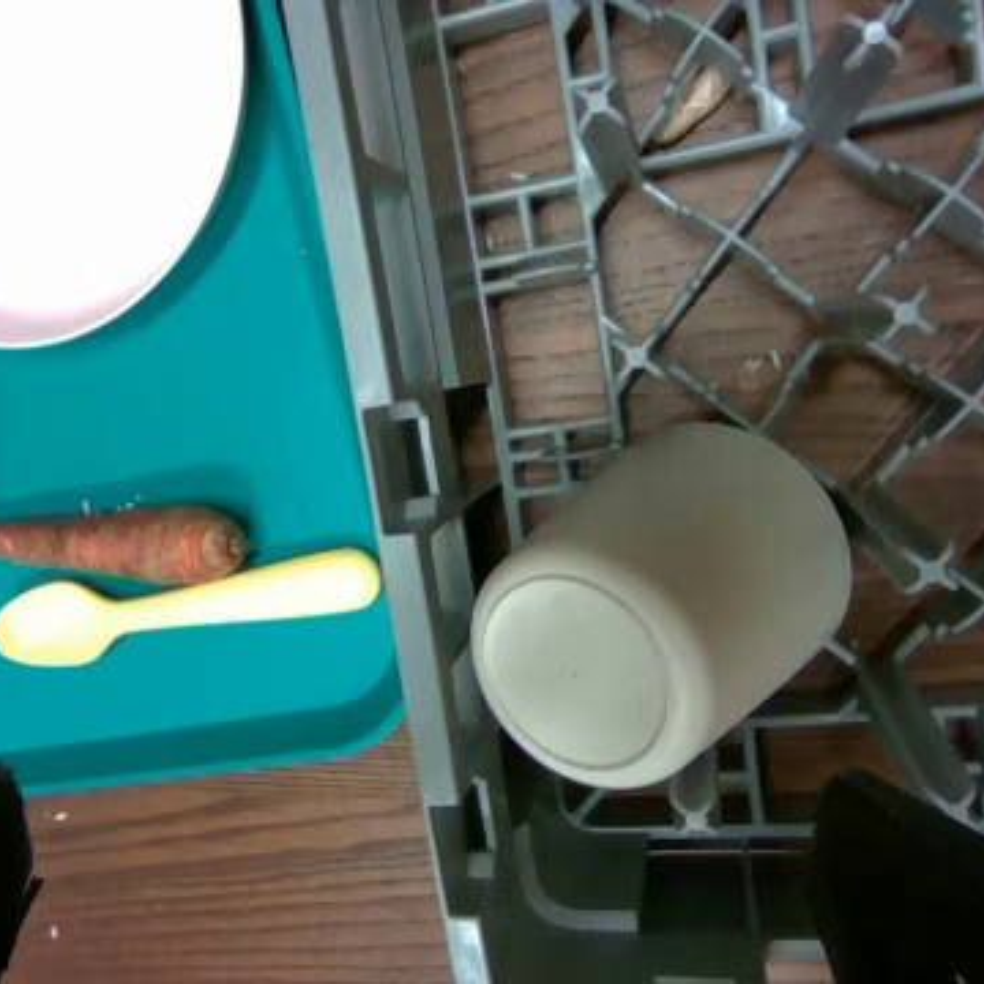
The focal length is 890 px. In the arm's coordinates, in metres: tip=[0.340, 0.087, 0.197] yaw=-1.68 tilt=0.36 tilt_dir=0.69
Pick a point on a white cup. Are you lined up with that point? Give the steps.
White cup: at (657, 610)
Going straight down, the gripper lands at: (535, 575)
Error right in the picture ~ 0.025 m
Error up in the picture ~ -0.003 m
Picture right, in the arm's axes = (cos(yaw), sin(yaw)) = (cos(-1.68), sin(-1.68)) = (-0.109, -0.994)
Picture up, in the arm's axes = (-sin(yaw), cos(yaw)) = (0.994, -0.109)
Move = error right * picture right + error up * picture up = 0.025 * (-0.109, -0.994) + (-0.003) * (0.994, -0.109) = (-0.006, -0.025) m
Target = tip + move = (0.340, 0.087) + (-0.006, -0.025) = (0.334, 0.062) m
Distance to move = sqrt((-0.006)**2 + (-0.025)**2) = 0.026 m
Lined up (within 0.02 m)? 0.026 >= 0.02, so no
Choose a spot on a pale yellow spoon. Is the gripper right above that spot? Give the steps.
Pale yellow spoon: at (61, 624)
Going straight down, the gripper lands at: (535, 575)
Error right in the picture ~ -0.192 m
Error up in the picture ~ -0.061 m
Picture right, in the arm's axes = (cos(yaw), sin(yaw)) = (cos(-1.68), sin(-1.68)) = (-0.109, -0.994)
Picture up, in the arm's axes = (-sin(yaw), cos(yaw)) = (0.994, -0.109)
Move = error right * picture right + error up * picture up = -0.192 * (-0.109, -0.994) + (-0.061) * (0.994, -0.109) = (-0.040, 0.197) m
Target = tip + move = (0.340, 0.087) + (-0.040, 0.197) = (0.300, 0.284) m
Distance to move = sqrt((-0.040)**2 + 0.197**2) = 0.201 m
Lined up (within 0.02 m)? 0.201 >= 0.02, so no
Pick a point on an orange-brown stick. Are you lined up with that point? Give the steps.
Orange-brown stick: at (179, 545)
Going straight down, the gripper lands at: (535, 575)
Error right in the picture ~ -0.133 m
Error up in the picture ~ -0.024 m (as if seen from straight overhead; perspective puts the point's pixel above the landing spot)
Picture right, in the arm's axes = (cos(yaw), sin(yaw)) = (cos(-1.68), sin(-1.68)) = (-0.109, -0.994)
Picture up, in the arm's axes = (-sin(yaw), cos(yaw)) = (0.994, -0.109)
Move = error right * picture right + error up * picture up = -0.133 * (-0.109, -0.994) + (-0.024) * (0.994, -0.109) = (-0.009, 0.135) m
Target = tip + move = (0.340, 0.087) + (-0.009, 0.135) = (0.331, 0.222) m
Distance to move = sqrt((-0.009)**2 + 0.135**2) = 0.135 m
Lined up (within 0.02 m)? 0.135 >= 0.02, so no
